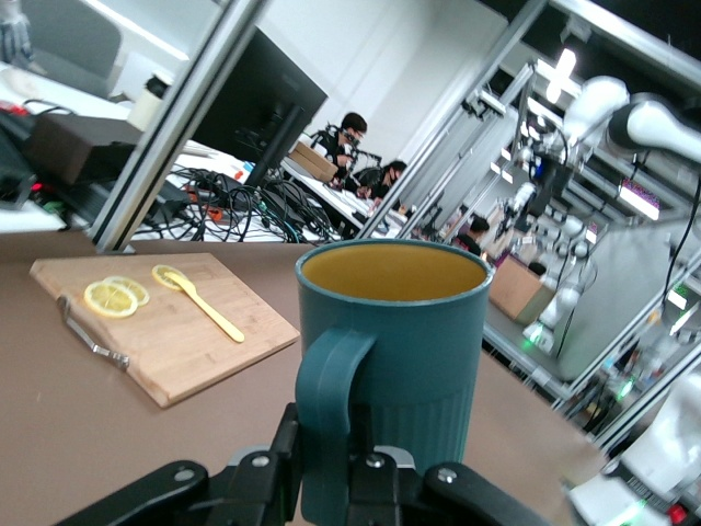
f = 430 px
Q: Is the surface at x=658, y=146 farther from the camera than the handle at x=330, y=421, or is it the other way around?
A: the handle at x=330, y=421
B: the surface at x=658, y=146
A: B
Q: Does the camera see the surface at x=285, y=201 at a greater distance than the surface at x=260, y=225?
A: No
B: Yes
A: B
Q: Depth comparison between the surface at x=644, y=444 and the surface at x=150, y=150: which is farther?
A: the surface at x=644, y=444
B: the surface at x=150, y=150
A: A
Q: Find the distance between the surface at x=150, y=150 and the surface at x=658, y=146.
A: 955 millimetres
B: 510 millimetres
C: 145 millimetres
D: 272 millimetres
A: A
Q: camera to the surface at x=402, y=489 distance pls
A: 75 millimetres
B: 111 millimetres
A: B
Q: If I'm looking through this camera, how far away is the surface at x=114, y=270?
A: 571 millimetres
B: 316 millimetres
A: A
Q: If I drew a straight line from the surface at x=644, y=444 to the handle at x=330, y=421, how long would it be?
A: 1823 millimetres
B: 999 millimetres
A: B
